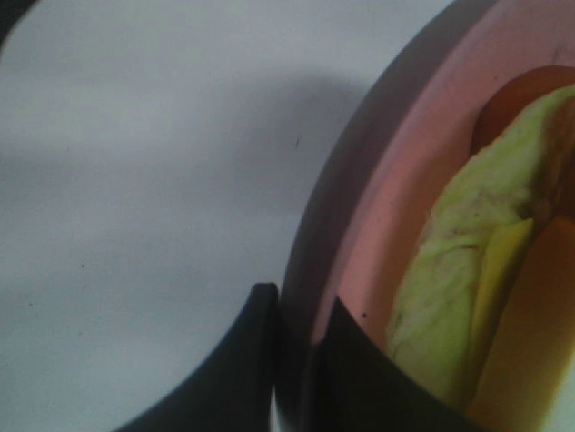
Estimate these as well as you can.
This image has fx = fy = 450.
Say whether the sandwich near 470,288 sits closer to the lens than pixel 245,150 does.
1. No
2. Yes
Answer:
2
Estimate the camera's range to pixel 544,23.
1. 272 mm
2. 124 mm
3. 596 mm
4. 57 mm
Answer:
2
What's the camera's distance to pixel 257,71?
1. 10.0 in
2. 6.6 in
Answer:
1
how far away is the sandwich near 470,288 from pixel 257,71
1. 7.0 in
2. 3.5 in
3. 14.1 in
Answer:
1
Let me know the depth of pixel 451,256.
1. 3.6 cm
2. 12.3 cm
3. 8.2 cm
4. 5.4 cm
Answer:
2
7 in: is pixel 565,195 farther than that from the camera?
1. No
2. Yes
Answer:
1
